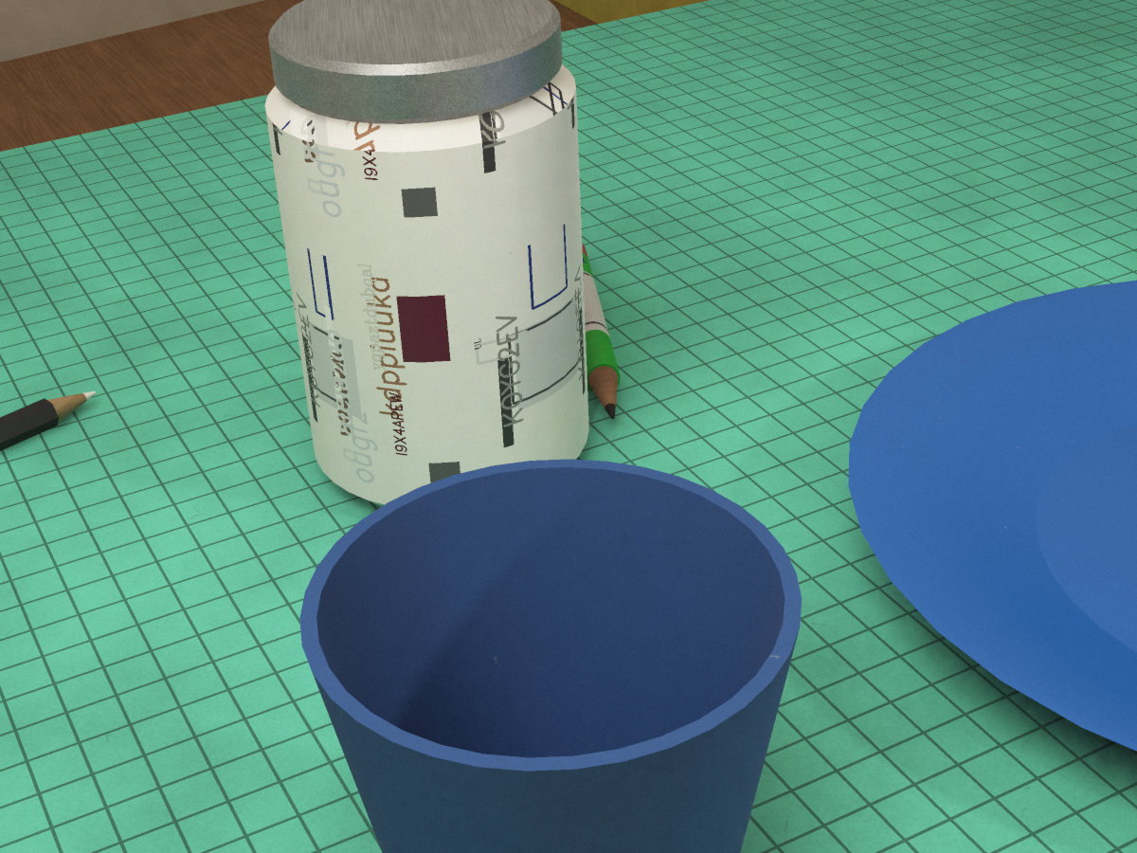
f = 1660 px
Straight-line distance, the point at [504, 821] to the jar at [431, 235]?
181 millimeters
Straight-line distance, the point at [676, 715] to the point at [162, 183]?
408 millimeters
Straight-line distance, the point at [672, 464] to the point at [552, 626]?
140 millimeters
